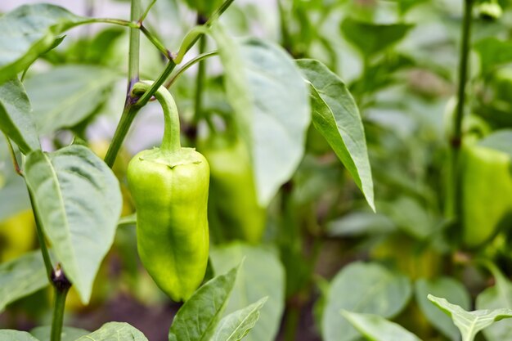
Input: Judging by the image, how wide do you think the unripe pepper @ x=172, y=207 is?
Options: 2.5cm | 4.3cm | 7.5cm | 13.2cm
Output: 4.3cm
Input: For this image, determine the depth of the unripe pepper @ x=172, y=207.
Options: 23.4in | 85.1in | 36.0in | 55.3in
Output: 23.4in
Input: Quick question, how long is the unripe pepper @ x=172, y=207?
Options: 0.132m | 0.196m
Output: 0.132m
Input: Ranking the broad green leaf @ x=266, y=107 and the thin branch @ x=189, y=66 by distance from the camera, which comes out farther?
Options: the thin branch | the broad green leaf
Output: the thin branch
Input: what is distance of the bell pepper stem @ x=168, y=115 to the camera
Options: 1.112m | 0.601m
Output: 0.601m
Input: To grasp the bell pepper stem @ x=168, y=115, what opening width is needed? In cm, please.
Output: 0.9cm.
